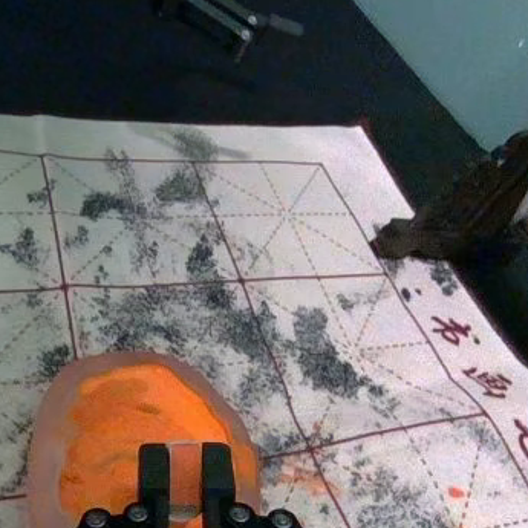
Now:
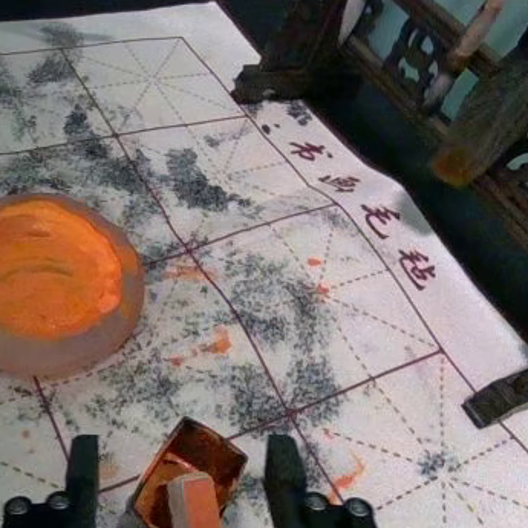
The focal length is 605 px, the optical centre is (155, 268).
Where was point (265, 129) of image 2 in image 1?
[405, 294]
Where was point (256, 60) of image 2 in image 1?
[404, 210]
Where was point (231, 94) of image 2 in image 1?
[371, 244]
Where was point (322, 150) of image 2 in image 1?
[467, 332]
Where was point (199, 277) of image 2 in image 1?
[319, 489]
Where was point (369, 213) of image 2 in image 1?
[523, 433]
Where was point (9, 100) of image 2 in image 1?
[132, 218]
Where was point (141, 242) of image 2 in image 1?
[257, 427]
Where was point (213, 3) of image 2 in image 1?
[358, 129]
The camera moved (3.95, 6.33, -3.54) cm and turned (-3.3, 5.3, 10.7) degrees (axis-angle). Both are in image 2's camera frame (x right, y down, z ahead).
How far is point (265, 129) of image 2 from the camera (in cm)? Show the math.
In image 1: (405, 294)
Lens distortion: small
With the camera's turn undone = (405, 294) rotated by (3.3, -5.3, -10.7) degrees = (340, 219)
Shift in y = 219 - 129 = 90 px
Pixels from centre = 219 - 268 = -49 px
Depth = (focal length · move down - pixels from centre · move ahead) / shift = (605 · 6.33 - (-49) · (-3.54)) / 90 = (3829.65 - 173.46) / 90 = 3656.19 / 90 = 40.6 cm
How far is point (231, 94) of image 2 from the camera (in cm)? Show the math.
In image 1: (371, 244)
Lens distortion: small
With the camera's turn undone = (371, 244) rotated by (3.3, -5.3, -10.7) degrees = (300, 177)
Shift in y = 177 - 94 = 83 px
Pixels from centre = 177 - 268 = -91 px
Depth = (focal length · move down - pixels from centre · move ahead) / shift = (605 · 6.33 - (-91) · (-3.54)) / 83 = (3829.65 - 322.14) / 83 = 3507.51 / 83 = 42.3 cm
